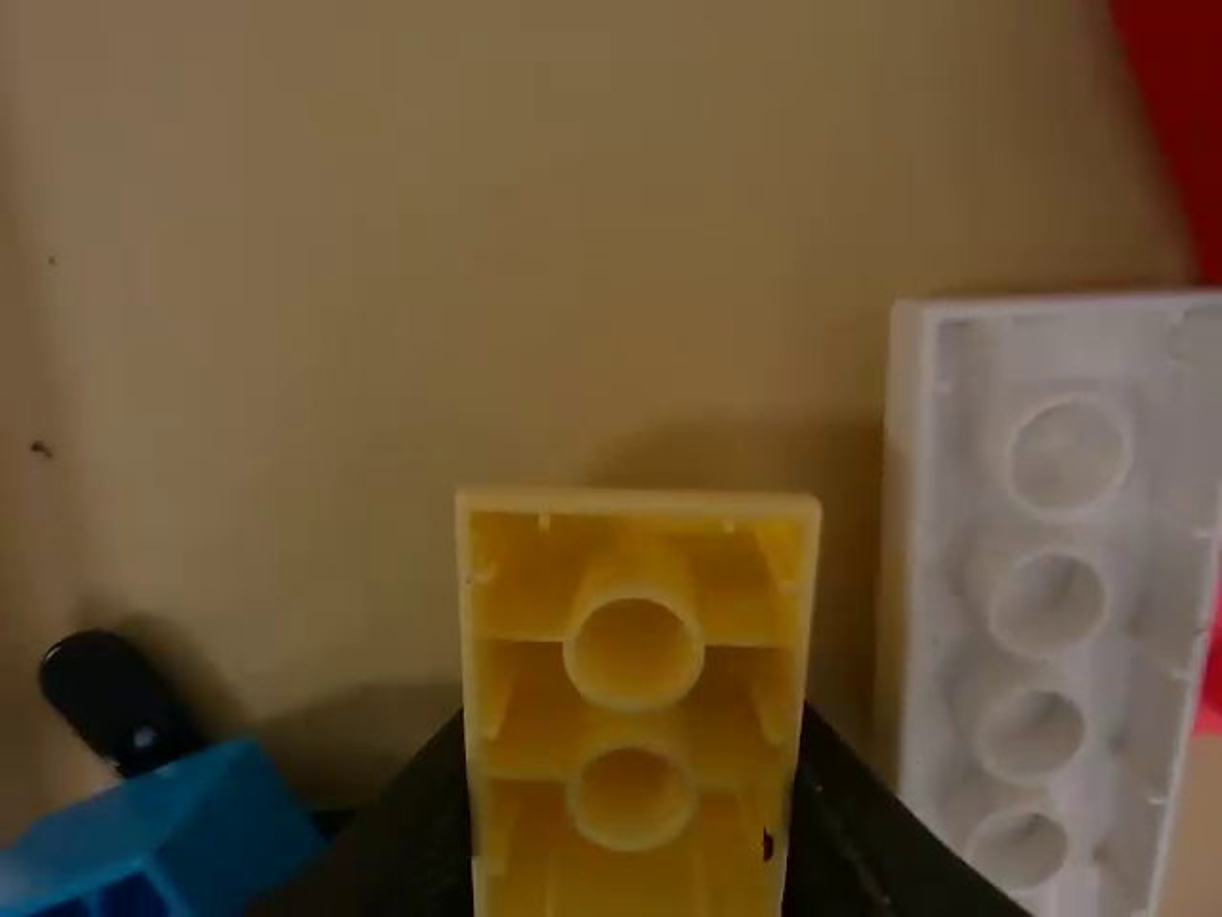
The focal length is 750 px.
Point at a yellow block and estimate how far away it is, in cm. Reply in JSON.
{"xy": [634, 713], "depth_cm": 7.3}
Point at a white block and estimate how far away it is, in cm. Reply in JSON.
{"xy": [1041, 619], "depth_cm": 8.4}
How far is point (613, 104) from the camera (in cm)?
8.1
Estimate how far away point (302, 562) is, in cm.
9.6
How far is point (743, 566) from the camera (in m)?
0.077
